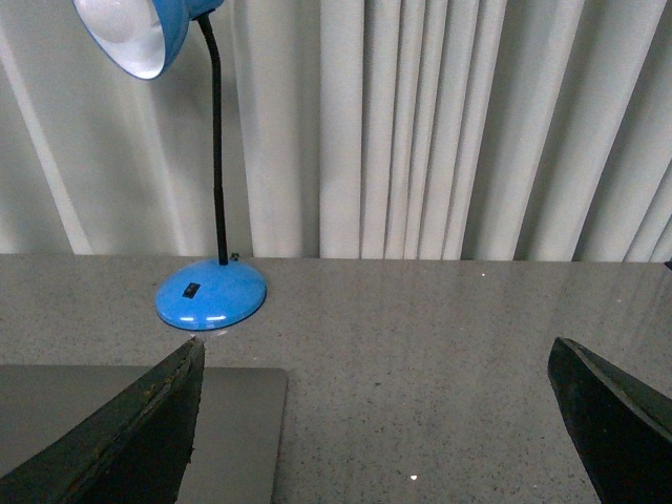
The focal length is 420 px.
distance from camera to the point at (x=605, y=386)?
81 mm
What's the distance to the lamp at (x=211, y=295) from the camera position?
507 mm
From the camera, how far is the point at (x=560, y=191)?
581 mm
